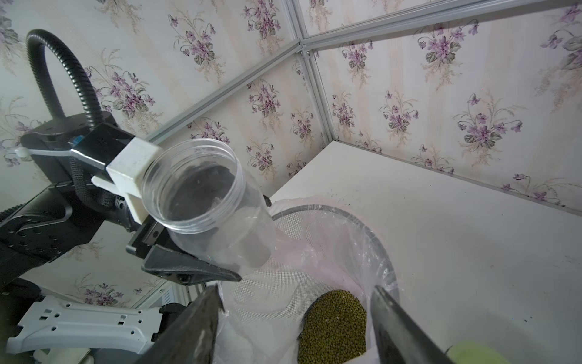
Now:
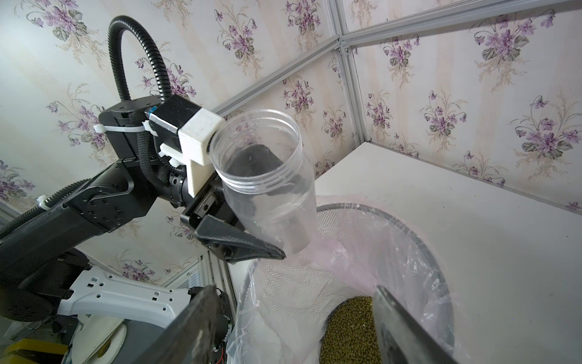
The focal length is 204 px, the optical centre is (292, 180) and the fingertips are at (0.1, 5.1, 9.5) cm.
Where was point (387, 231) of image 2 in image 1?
[346, 228]
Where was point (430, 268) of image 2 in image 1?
[381, 259]
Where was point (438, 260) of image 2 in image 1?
[388, 250]
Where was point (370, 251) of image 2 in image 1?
[335, 247]
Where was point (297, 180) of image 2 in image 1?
[246, 203]
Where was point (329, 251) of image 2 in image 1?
[299, 252]
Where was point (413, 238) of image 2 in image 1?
[367, 233]
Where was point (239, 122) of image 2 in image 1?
[179, 149]
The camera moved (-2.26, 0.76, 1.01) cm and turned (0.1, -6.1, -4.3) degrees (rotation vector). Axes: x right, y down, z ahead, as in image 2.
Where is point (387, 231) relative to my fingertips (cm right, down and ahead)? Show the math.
Match in image 1: (346, 228)
Lens distortion: small
Corrected for the turn = (346, 228) rotated by (-0.1, 6.1, 4.3) degrees = (366, 235)
Parallax in x = 366 - 387 = -21 px
Pixels from centre = 366 - 292 = 74 px
Depth = (focal length × move right - pixels from centre × move ahead) / parallax = (204 × (-2.26) - 74 × 1.01) / (-21) = (-461.04 - 74.74) / (-21) = -535.78 / (-21) = 25.5 cm
Right of the camera ≈ 11.9 cm
Down from the camera ≈ 6.0 cm
Offset = (right, down, depth) - fingertips = (11.9, 6.0, 25.5) - (0.1, 5.1, 9.5) = (11.8, 0.9, 16.0) cm
Would the fingertips close on that exact spot? no
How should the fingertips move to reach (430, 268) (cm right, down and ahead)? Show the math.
Match in image 1: (381, 259)
Lens distortion: small
Corrected for the turn = (381, 259) rotated by (-0.1, 6.1, 4.3) degrees = (402, 271)
Parallax in x = 402 - 430 = -28 px
Pixels from centre = 402 - 292 = 110 px
Depth = (focal length × move right - pixels from centre × move ahead) / parallax = (204 × (-2.26) - 110 × 1.01) / (-28) = (-461.04 - 111.1) / (-28) = -572.14 / (-28) = 20.4 cm
Right of the camera ≈ 13.8 cm
Down from the camera ≈ 8.2 cm
Offset = (right, down, depth) - fingertips = (13.8, 8.2, 20.4) - (0.1, 5.1, 9.5) = (13.7, 3.1, 10.9) cm
Would the fingertips close on that exact spot? no
